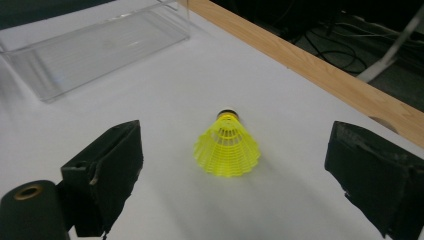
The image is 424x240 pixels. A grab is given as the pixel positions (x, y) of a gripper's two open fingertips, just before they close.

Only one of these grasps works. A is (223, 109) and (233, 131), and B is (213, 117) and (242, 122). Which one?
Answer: B

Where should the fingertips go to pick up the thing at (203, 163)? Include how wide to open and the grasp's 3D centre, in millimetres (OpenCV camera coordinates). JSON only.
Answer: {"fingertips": [[206, 121], [264, 167]], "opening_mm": 82, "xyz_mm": [24, 25, 236]}

